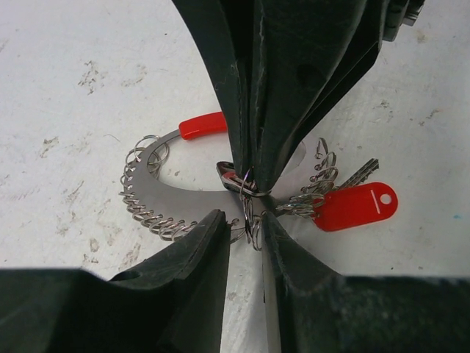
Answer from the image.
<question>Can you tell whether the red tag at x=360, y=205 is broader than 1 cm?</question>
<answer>Yes</answer>
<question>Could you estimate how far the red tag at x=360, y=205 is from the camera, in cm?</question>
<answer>18.1 cm</answer>
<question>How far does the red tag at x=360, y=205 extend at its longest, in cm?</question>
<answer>4.5 cm</answer>
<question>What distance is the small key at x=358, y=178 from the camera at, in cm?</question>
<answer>18.9 cm</answer>
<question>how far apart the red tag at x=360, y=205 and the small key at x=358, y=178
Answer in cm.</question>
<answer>1.7 cm</answer>
